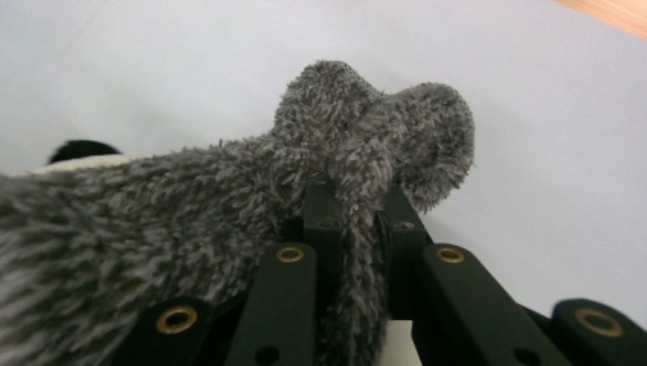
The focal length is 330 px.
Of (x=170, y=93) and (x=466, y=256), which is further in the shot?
(x=170, y=93)

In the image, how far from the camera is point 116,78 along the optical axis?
0.248 metres

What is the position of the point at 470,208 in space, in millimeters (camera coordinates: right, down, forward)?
(85, 15, 191)

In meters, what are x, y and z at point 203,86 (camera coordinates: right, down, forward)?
(-0.085, -0.069, 0.236)

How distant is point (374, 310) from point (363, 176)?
3.4 cm

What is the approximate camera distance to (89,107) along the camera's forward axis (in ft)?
0.806

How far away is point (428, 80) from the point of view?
21.3cm

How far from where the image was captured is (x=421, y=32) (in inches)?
8.72

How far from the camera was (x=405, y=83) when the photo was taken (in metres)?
0.214

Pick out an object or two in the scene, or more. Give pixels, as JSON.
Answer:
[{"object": "grey cloth", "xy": [229, 189]}]

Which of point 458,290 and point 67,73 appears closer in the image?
point 458,290

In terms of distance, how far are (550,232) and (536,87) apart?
0.088m

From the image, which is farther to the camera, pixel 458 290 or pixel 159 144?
pixel 159 144

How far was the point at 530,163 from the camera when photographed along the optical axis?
0.628 feet

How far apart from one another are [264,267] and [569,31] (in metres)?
0.246

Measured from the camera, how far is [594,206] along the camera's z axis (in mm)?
181

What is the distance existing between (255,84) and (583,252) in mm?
221

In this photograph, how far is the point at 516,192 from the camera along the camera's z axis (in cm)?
18.9
